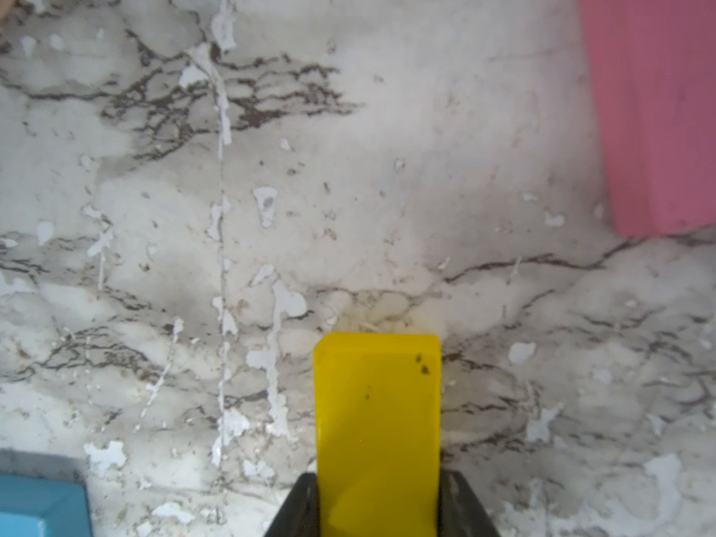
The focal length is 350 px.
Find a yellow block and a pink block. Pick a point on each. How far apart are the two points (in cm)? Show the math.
Yellow block: pixel (377, 374), depth ≈ 7.9 cm
Pink block: pixel (695, 51), depth ≈ 6.4 cm
Offset across the image ≈ 8.2 cm
Depth offset = 7.9 − 6.4 = 1.5 cm
Straight-line distance = √(offset across the image² + depth offset²) = √(8.2² + 1.5²) = 8.3 cm
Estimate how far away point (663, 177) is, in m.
0.068
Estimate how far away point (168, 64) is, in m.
0.092
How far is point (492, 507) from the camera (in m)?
0.099
